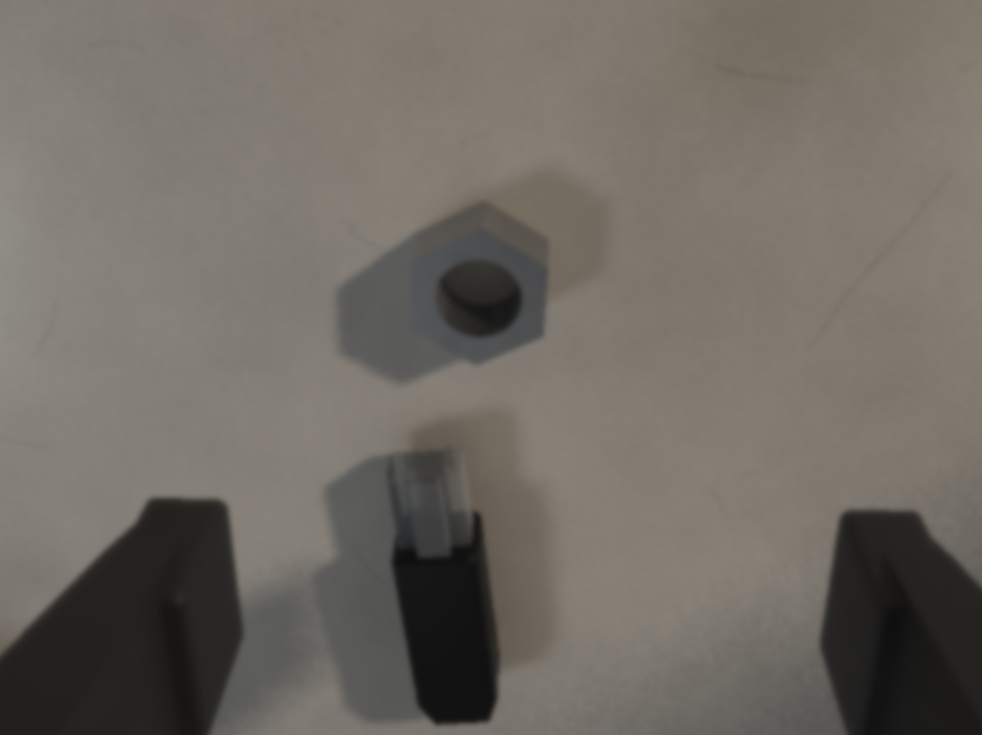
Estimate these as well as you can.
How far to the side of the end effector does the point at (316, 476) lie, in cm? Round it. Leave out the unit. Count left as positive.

4

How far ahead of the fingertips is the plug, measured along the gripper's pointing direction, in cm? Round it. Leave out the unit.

5

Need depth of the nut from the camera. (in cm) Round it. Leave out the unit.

17

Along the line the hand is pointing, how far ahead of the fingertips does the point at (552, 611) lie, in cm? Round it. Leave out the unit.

6

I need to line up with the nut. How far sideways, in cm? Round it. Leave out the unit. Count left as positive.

1

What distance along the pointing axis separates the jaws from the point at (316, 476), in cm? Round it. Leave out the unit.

6

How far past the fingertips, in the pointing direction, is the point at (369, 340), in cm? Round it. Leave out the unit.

6

